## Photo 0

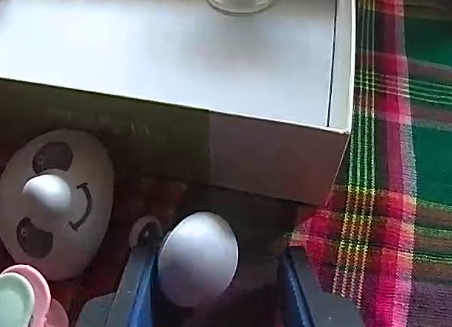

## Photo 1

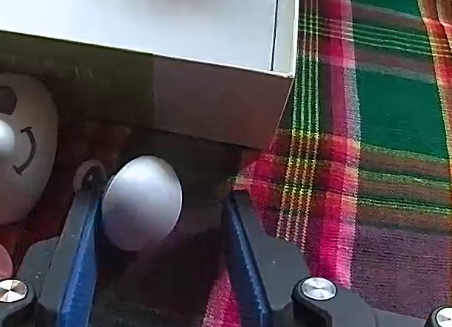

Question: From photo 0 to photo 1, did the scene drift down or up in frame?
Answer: up

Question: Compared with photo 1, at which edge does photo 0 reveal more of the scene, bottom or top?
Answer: top

